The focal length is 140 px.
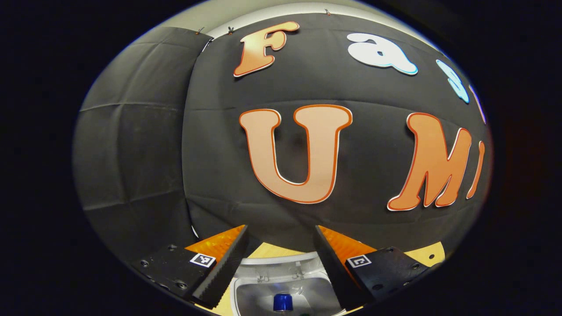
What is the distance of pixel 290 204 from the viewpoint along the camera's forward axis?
1.521 ft

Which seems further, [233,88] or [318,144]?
[233,88]

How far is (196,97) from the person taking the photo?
0.501m

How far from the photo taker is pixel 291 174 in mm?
437

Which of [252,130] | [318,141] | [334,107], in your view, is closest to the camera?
[334,107]

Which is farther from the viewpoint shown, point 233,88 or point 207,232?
point 207,232

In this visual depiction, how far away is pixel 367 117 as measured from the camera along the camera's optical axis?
306 millimetres

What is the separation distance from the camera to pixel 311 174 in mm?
397

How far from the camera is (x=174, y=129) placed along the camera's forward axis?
0.483 m

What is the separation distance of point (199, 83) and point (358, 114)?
2.262 feet

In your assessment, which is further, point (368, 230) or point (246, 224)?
point (246, 224)

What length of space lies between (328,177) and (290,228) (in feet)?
0.994

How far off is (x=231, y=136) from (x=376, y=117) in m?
0.485

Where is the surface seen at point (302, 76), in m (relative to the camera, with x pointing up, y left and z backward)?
(0.305, -0.068, -0.369)

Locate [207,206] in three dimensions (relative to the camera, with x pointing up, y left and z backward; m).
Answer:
(-0.242, 0.339, -0.555)

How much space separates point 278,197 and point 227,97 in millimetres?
480

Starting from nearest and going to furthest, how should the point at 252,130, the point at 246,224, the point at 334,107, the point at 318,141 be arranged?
the point at 334,107, the point at 318,141, the point at 252,130, the point at 246,224

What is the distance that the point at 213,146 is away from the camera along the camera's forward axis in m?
0.509

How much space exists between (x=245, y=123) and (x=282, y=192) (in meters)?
0.295

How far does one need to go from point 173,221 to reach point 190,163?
338 mm

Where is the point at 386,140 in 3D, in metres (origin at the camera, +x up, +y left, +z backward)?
(0.061, -0.279, -0.295)

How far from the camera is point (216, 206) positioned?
1.791 feet

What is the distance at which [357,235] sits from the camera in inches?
15.36
